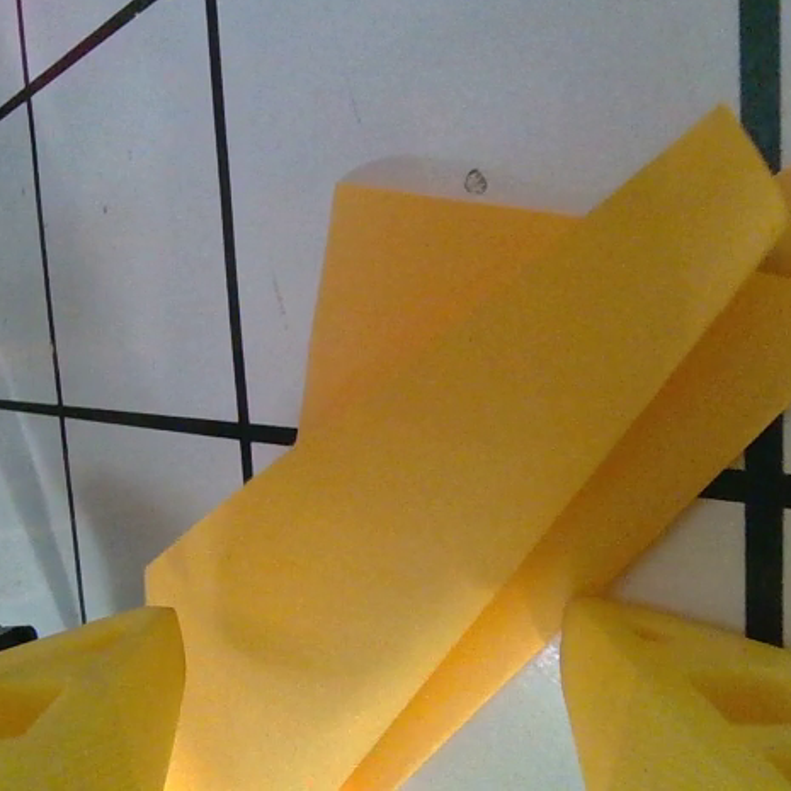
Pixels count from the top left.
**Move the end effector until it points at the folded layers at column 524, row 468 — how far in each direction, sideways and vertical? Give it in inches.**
Right: 0.8 inches, up: 1.0 inches.

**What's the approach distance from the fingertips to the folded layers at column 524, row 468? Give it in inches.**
~0.2 inches.

